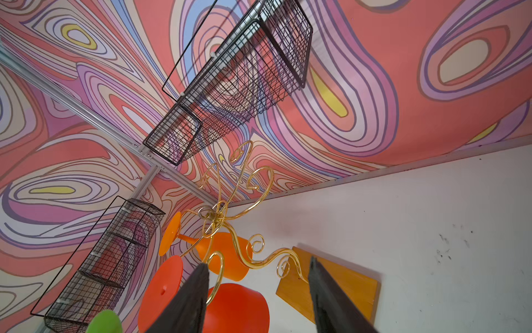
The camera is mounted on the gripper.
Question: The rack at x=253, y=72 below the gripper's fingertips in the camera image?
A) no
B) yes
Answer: A)

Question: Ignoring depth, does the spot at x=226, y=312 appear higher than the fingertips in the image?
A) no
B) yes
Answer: A)

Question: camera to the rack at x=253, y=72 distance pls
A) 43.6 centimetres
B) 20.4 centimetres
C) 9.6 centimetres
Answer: A)

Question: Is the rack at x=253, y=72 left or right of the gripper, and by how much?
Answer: Left by 1.1 centimetres.

